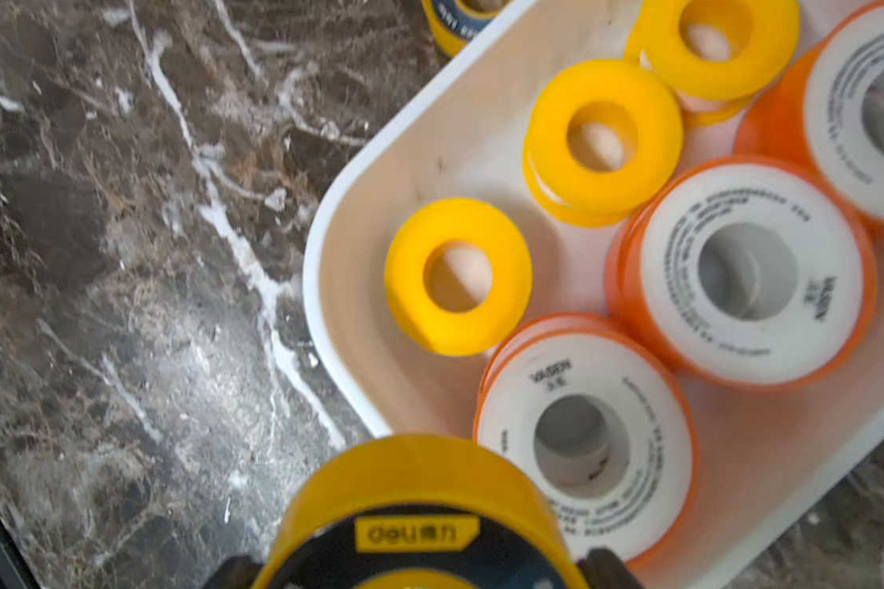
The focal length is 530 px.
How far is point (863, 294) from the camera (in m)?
0.167
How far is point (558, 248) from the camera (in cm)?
22.7
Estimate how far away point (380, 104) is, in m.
0.247
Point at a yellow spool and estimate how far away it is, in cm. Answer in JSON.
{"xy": [460, 222], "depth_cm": 20.8}
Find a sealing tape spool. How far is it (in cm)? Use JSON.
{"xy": [418, 511], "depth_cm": 7.5}
